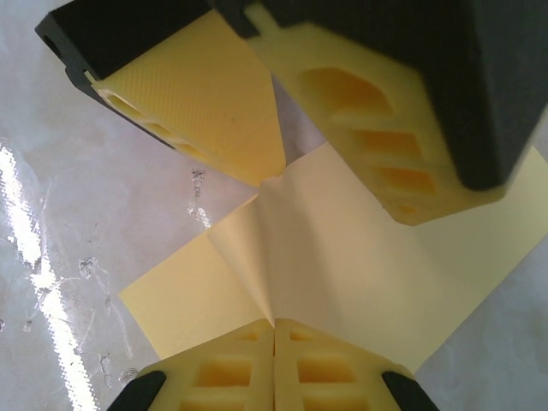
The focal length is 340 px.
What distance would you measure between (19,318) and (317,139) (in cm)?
13.7

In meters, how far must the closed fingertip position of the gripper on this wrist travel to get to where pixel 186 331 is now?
0.05

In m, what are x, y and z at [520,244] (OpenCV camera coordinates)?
(0.115, 0.017, 0.156)

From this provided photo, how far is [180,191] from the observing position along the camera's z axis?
0.14 m

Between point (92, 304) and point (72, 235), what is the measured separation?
2.8 centimetres

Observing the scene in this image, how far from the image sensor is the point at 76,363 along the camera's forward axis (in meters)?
0.12

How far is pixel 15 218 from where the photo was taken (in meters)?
0.13

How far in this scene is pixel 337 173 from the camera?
0.480ft

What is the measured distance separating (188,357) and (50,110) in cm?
12.1

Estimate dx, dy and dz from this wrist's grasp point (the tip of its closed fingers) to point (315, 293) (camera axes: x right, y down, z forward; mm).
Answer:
(16, -1, 45)

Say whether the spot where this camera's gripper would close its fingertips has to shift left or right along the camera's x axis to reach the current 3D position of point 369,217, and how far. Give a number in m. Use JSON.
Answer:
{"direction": "right", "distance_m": 0.041}

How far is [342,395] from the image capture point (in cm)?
5.7

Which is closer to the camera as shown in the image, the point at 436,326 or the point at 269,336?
the point at 269,336

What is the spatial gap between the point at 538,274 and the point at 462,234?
4.4 centimetres

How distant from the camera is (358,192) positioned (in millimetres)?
147

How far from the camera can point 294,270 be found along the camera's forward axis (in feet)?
0.45

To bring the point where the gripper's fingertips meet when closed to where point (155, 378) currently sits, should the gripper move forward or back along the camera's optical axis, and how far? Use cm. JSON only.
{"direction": "back", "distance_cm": 3.2}

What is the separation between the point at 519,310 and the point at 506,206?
48 millimetres

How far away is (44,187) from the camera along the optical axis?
5.14 inches

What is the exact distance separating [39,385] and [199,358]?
9.2 centimetres

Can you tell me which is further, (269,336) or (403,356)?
(403,356)

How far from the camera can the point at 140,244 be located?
13.3 cm

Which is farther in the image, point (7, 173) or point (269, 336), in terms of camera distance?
point (7, 173)

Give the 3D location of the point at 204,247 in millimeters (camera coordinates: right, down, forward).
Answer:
(-28, 15, 135)

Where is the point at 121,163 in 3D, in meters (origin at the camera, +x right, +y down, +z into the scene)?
(-0.062, -0.019, 0.136)
